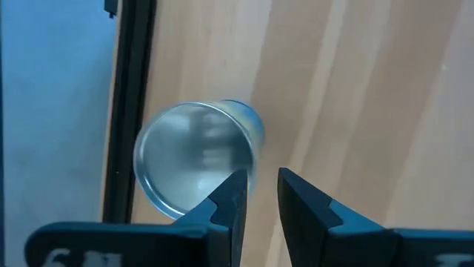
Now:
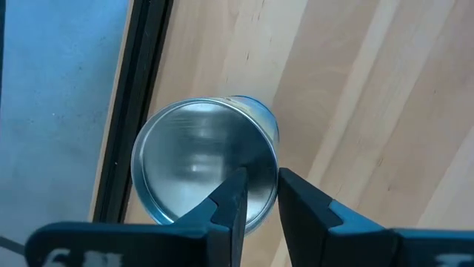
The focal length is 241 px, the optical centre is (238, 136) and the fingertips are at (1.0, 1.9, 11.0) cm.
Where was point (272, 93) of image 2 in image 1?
[250, 91]
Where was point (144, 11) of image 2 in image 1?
[130, 29]
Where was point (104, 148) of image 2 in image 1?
[105, 159]
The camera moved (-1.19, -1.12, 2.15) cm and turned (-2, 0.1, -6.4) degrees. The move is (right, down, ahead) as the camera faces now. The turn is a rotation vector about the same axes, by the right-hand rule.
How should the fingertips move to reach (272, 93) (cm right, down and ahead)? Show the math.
In image 1: (250, 91)
Lens distortion: small
With the camera's turn undone = (250, 91) rotated by (2, -0.1, 6.4) degrees = (255, 84)
Disparity in x = 255 − 272 = -17 px
Pixels from centre = 255 − 238 = 17 px
Depth = (focal length × move right − pixels from centre × move ahead) ÷ disparity = (241 × (-1.19) − 17 × 2.15) ÷ (-17) = (-286.79 − 36.55) ÷ (-17) = -323.34 ÷ (-17) = 19.0 cm
Right of the camera = (x − centre x) × depth ÷ focal length = (272 − 238) × 19.0 ÷ 241 = 2.7 cm
Down from the camera = (y − centre y) × depth ÷ focal length = (93 − 136) × 19.0 ÷ 241 = -3.4 cm
Offset = (right, down, depth) − fingertips = (2.7, -3.4, 19.0) − (1.0, 1.9, 11.0) = (1.7, -5.3, 8.0) cm
Would the fingertips close on that exact spot? no
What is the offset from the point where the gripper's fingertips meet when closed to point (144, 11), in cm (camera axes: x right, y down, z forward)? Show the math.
In image 1: (130, 29)
Lens distortion: small
With the camera's turn undone = (130, 29) rotated by (2, -0.1, 6.4) degrees = (141, 7)
Disparity in y = 7 − 11 = -4 px, too small to triangulate
Estimated depth ≈ 17.6 cm
Right of the camera ≈ -7.0 cm
Down from the camera ≈ -9.2 cm
Offset = (right, down, depth) − fingertips = (-7.0, -9.2, 17.6) − (1.0, 1.9, 11.0) = (-8.0, -11.1, 6.6) cm
Would the fingertips close on that exact spot? no
